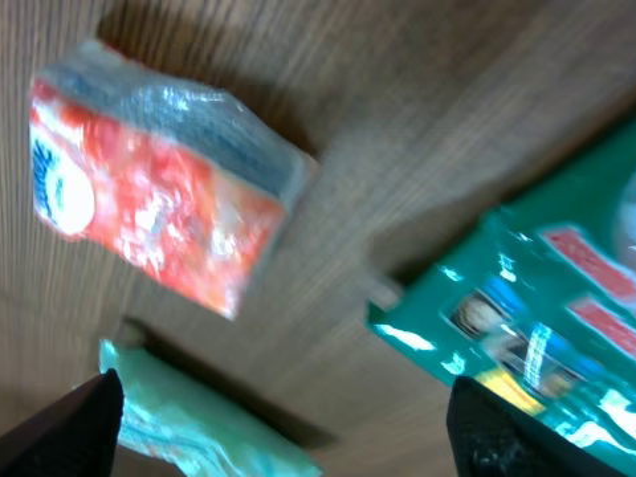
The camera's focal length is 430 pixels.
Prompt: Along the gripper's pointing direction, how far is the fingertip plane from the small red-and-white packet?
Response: 34 millimetres

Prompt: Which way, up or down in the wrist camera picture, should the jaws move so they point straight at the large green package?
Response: Up

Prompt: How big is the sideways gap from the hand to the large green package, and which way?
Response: Right 77 millimetres

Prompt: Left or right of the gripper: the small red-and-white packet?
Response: Left

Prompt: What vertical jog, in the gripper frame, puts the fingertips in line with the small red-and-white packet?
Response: Up 33 millimetres

